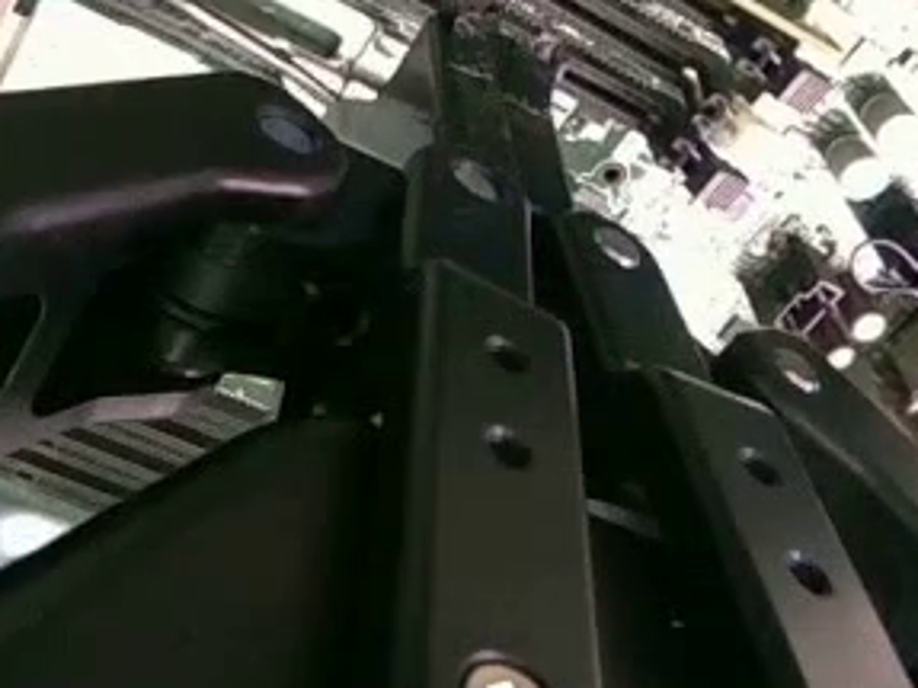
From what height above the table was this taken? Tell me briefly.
The camera is at 7.2 in.

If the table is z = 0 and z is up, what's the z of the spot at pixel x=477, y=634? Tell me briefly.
Its height is 5.4 in.

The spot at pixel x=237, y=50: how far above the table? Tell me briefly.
It's 0.0 in up.

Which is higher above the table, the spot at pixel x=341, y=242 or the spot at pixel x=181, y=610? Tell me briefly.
The spot at pixel x=181, y=610 is higher.

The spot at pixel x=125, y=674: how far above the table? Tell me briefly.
It's 5.4 in up.

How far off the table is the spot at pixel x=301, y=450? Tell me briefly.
Its height is 4.6 in.

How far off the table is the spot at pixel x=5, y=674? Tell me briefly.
It's 5.5 in up.

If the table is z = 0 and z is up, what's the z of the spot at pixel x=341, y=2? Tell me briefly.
Its height is 0.0 in.

